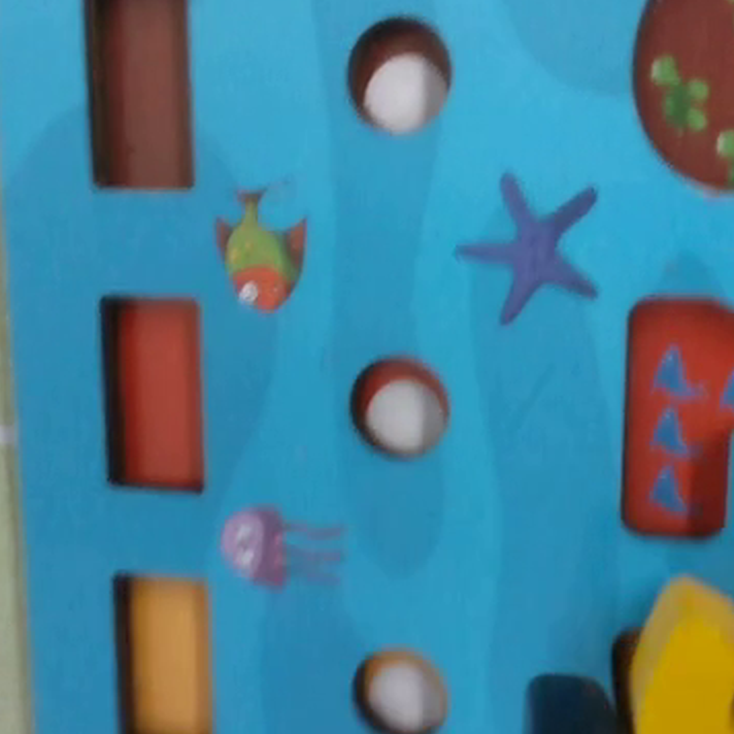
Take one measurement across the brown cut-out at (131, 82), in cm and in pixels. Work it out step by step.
Physical size ≈ 1.3 cm
Edges: (88, 84), (189, 80)
Size in pixels = √((189 − 88)² + (84 − 80)²) = 101 px
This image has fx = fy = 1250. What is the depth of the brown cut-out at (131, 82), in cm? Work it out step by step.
Depth = focal length × physical size ÷ size in pixels = 1250 × 1.3 ÷ 101 = 16.1 cm
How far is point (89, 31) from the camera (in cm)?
15.2
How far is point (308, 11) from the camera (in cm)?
14.2
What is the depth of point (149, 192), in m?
0.15
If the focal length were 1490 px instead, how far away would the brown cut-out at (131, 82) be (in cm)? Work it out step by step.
Depth = focal length × physical size ÷ size in pixels = 1490 × 1.3 ÷ 101 = 19.2 cm
